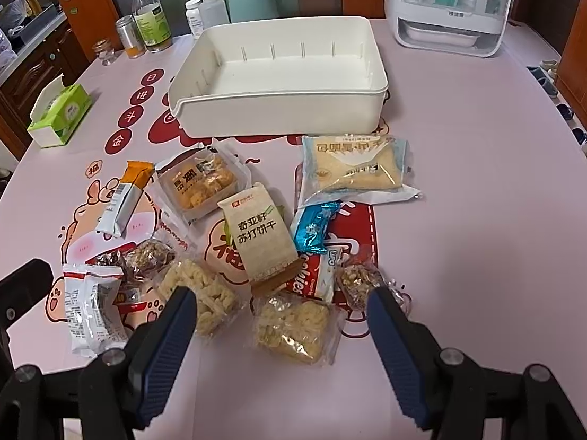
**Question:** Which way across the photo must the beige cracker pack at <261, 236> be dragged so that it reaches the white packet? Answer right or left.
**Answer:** left

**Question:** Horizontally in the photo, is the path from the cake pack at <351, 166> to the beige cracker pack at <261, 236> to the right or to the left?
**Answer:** left

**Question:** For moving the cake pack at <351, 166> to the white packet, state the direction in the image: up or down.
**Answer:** down

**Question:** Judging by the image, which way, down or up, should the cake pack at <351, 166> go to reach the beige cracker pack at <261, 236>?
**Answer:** down

